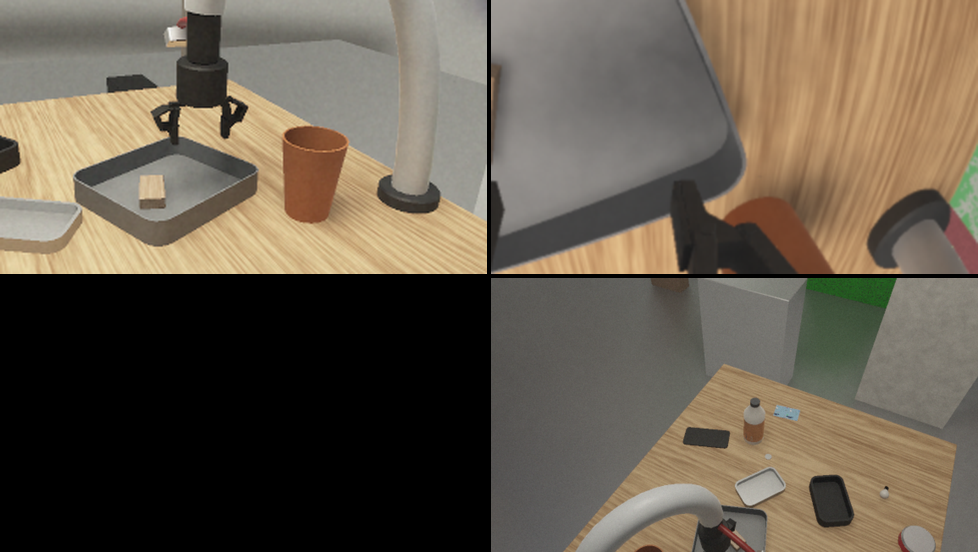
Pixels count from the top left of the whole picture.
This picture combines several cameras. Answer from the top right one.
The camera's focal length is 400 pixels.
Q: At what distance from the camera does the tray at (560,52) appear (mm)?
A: approximately 182 millimetres
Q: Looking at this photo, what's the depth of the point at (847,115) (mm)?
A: approximately 262 millimetres
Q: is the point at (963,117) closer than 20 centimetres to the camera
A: no
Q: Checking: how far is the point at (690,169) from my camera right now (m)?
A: approximately 0.244 metres
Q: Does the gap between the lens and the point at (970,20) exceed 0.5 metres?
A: no
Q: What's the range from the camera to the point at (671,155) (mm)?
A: approximately 238 millimetres
